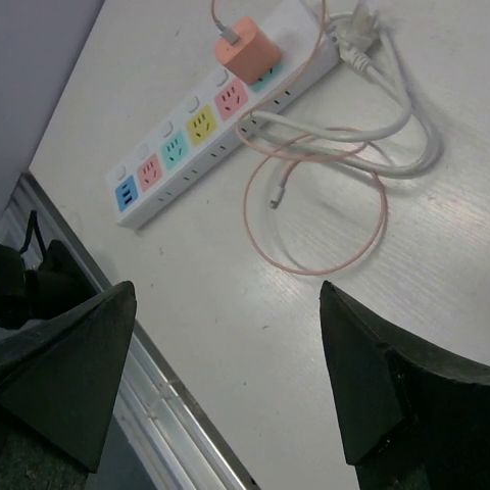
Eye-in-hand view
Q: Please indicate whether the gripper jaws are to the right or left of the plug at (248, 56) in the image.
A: left
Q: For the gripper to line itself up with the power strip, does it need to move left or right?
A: left
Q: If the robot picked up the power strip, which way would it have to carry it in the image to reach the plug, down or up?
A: up
